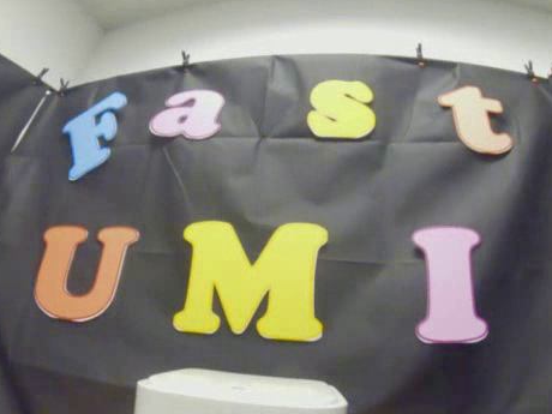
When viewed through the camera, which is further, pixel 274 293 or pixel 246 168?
pixel 246 168

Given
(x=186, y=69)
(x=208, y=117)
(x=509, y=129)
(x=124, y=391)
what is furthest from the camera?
(x=186, y=69)

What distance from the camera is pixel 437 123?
104.2cm

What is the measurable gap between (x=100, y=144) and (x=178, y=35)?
51.54 inches

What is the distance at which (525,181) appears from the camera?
2.827ft

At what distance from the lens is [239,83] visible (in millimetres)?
1272

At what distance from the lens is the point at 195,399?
0.926 feet

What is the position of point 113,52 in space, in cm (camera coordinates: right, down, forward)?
(-100.1, -122.0, 214.2)

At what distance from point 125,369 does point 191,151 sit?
709mm

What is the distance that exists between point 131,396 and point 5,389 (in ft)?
1.498

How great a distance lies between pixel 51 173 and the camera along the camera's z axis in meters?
1.166

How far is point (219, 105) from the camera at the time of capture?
1202 mm

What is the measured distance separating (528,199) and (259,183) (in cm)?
72.0

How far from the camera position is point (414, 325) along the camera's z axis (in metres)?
0.761

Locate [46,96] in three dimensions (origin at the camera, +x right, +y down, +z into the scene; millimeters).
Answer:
(-949, -613, 1371)

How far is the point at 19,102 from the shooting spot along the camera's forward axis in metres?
1.259

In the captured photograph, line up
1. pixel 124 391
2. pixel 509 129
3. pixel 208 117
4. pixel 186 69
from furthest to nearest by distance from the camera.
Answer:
pixel 186 69 → pixel 208 117 → pixel 509 129 → pixel 124 391

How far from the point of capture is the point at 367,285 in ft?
2.755

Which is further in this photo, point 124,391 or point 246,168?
point 246,168

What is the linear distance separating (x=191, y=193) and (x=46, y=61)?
64.06 inches

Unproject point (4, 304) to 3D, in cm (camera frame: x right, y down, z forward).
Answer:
(-82.1, 27.1, 90.3)

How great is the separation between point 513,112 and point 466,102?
0.156 m

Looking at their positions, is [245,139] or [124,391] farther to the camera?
[245,139]
